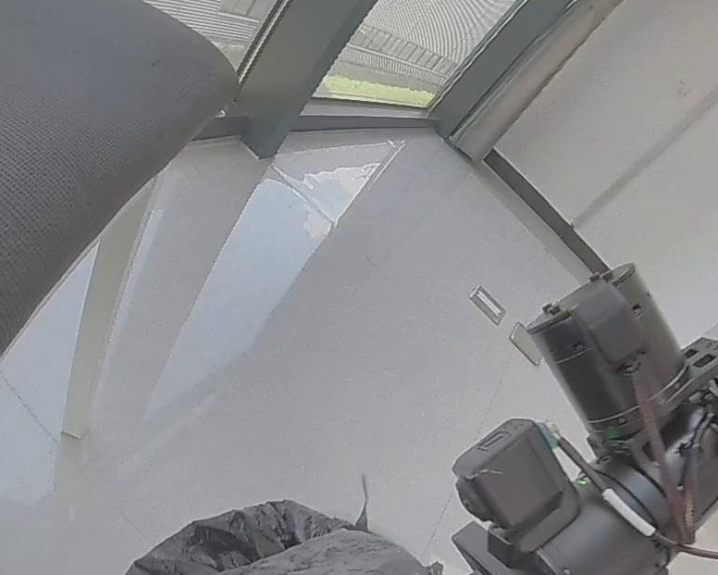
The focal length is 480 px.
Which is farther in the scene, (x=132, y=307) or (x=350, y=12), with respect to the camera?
(x=350, y=12)

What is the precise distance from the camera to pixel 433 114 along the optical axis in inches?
90.70

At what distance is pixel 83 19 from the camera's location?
0.22 metres

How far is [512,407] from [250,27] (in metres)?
1.05

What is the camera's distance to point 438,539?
67.1 cm

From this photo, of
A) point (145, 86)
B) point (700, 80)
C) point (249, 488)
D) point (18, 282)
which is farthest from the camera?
point (700, 80)

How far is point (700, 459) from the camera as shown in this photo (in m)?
0.19

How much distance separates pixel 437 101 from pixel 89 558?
91.75 inches

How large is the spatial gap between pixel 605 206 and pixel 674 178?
39.1 centimetres

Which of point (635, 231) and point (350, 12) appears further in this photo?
point (635, 231)

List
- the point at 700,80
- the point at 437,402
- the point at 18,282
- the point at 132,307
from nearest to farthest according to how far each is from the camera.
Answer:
the point at 18,282 → the point at 132,307 → the point at 437,402 → the point at 700,80

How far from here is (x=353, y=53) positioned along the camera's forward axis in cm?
152.4

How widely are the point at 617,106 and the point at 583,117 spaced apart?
184mm

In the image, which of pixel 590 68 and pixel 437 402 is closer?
pixel 437 402

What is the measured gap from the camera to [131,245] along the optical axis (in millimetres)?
338

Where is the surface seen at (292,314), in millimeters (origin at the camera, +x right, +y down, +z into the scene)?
(-117, 46, 852)

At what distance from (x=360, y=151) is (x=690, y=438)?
1476 mm

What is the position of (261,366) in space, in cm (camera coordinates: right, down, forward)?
(-15.2, 11.8, 73.1)

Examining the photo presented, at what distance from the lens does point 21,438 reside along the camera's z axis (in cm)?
45.9

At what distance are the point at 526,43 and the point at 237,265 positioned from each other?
1.89 meters

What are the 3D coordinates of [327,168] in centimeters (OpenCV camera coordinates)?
(-9.0, -32.8, 133.0)

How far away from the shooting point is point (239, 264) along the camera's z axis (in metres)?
0.86

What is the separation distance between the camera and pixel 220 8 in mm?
923
